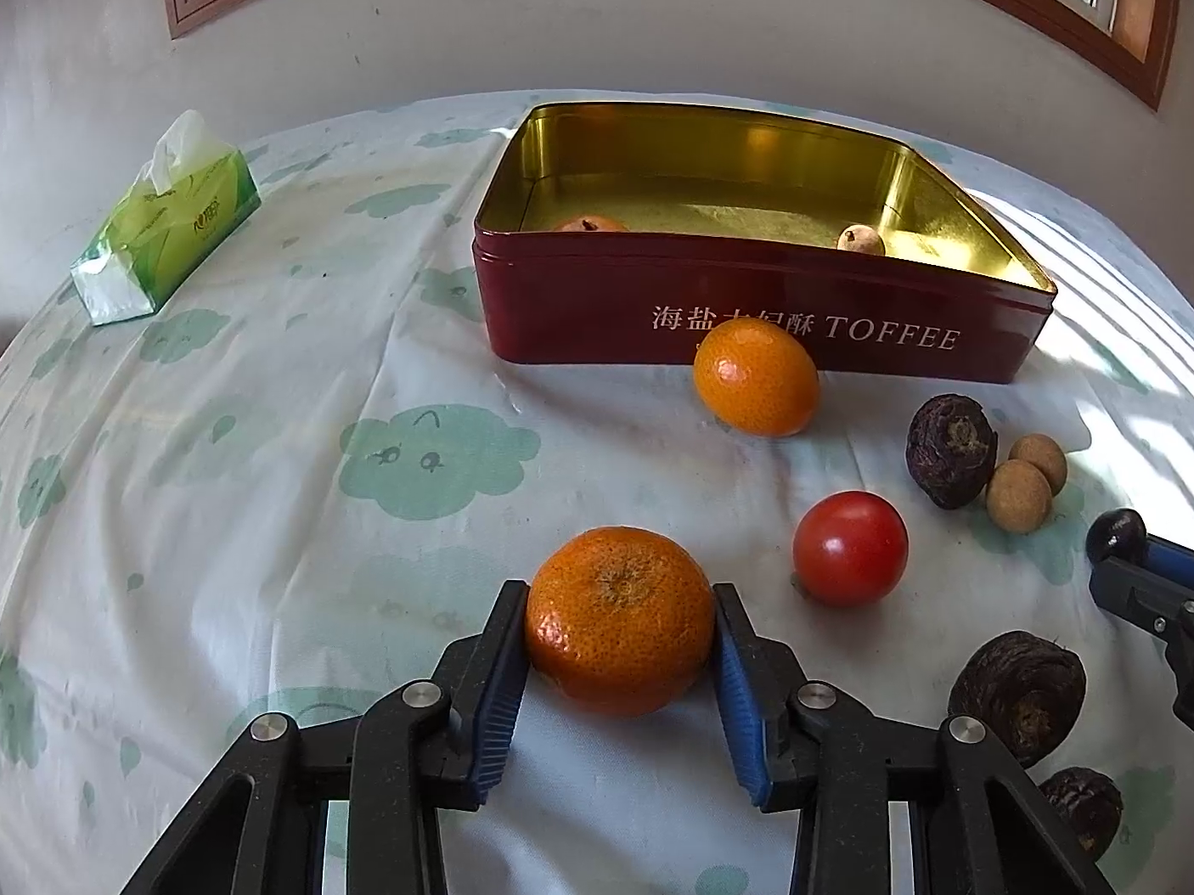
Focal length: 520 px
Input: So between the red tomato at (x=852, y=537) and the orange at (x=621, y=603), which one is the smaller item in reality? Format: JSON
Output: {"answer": "red tomato"}
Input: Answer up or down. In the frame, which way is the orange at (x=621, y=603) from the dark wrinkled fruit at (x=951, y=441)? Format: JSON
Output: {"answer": "down"}
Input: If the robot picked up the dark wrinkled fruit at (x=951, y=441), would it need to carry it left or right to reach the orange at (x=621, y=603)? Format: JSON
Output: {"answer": "left"}
